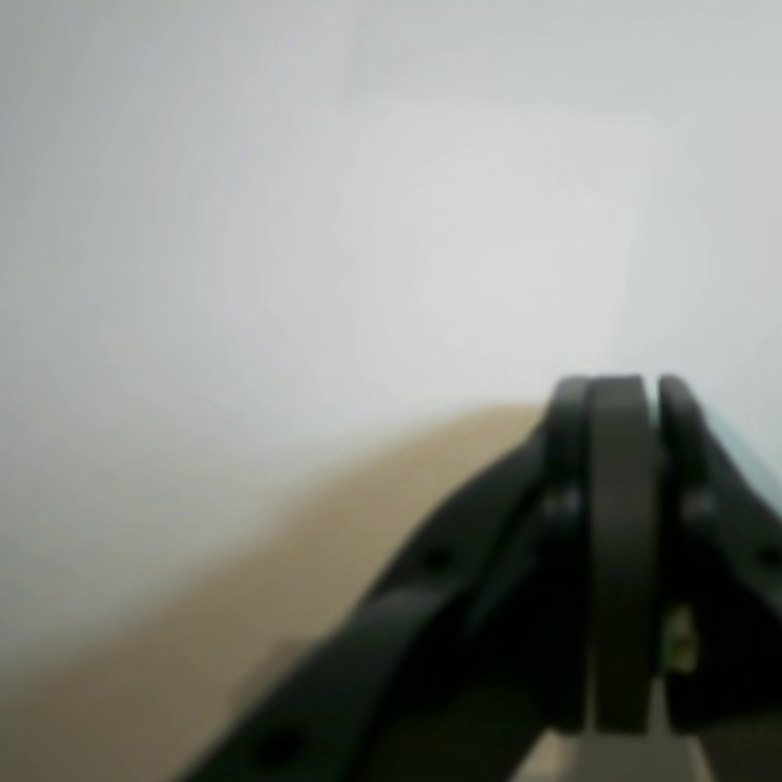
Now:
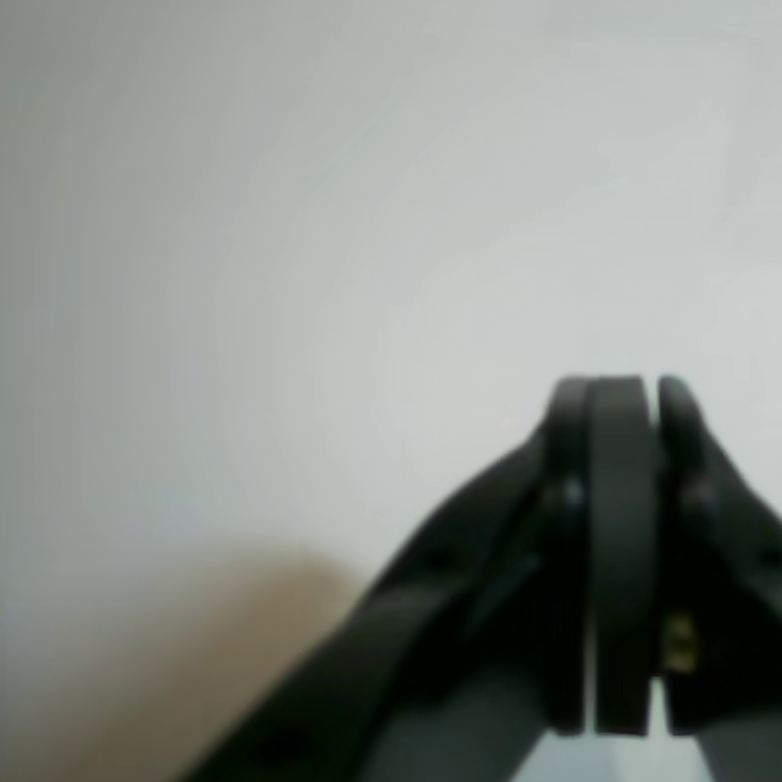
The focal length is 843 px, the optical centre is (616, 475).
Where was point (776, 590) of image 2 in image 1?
on the gripper
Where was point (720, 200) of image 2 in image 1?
out of view
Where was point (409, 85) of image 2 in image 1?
out of view
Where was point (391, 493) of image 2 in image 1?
[546, 149]
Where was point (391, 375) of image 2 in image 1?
out of view
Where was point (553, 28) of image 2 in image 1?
out of view
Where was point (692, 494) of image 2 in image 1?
on the gripper
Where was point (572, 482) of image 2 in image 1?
on the gripper
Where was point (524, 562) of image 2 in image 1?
on the gripper
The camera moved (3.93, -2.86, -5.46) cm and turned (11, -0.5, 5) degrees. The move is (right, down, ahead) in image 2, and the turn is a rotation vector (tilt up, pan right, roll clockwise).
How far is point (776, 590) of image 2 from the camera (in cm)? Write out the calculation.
Same point in image 1: it moves with the camera, so can't triangulate
Depth by eye ~ 8.2 cm
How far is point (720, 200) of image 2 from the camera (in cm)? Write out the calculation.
Same point in image 1: out of view, so can't triangulate
Depth by eye ~ 19.1 cm
